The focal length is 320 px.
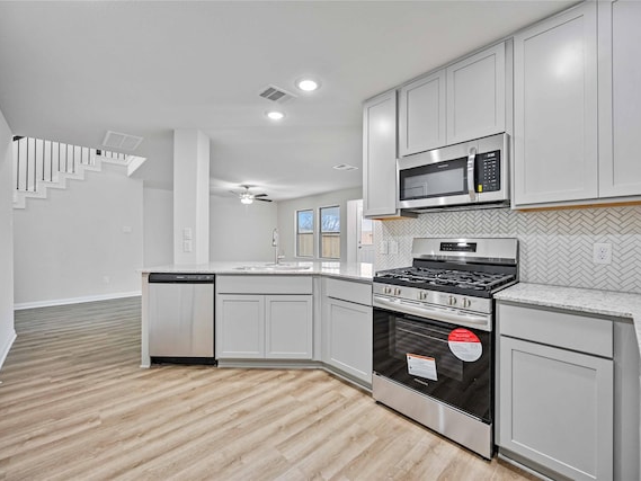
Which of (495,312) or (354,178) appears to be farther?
(354,178)

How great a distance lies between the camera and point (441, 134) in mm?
2257

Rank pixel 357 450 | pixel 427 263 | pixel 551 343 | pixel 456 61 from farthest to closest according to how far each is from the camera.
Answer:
pixel 427 263 > pixel 456 61 > pixel 357 450 > pixel 551 343

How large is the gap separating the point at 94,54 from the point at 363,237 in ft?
16.6

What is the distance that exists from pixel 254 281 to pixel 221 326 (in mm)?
517

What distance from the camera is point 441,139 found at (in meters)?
2.26

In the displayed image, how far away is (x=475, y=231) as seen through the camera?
2345 millimetres

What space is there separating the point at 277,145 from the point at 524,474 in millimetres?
3842

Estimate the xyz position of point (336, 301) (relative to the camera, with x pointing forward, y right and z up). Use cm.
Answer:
(264, 13, -50)

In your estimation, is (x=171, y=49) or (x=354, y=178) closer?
(x=171, y=49)

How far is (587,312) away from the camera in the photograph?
4.52 ft

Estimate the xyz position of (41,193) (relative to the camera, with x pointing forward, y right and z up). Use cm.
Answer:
(528, -457, 78)

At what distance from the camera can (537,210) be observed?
200cm

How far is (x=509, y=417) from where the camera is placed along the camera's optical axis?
5.34 feet

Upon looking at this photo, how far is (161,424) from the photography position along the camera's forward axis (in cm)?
200

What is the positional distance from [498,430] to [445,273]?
985 mm

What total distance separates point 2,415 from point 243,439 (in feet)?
5.34

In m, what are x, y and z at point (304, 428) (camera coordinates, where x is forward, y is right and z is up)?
(1.96, -0.10, -1.15)

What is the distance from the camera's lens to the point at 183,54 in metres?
2.14

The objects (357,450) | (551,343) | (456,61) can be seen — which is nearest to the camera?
(551,343)

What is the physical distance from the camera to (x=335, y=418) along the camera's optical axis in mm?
2076

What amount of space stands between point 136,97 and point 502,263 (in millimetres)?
3176

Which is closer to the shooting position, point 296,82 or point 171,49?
point 171,49
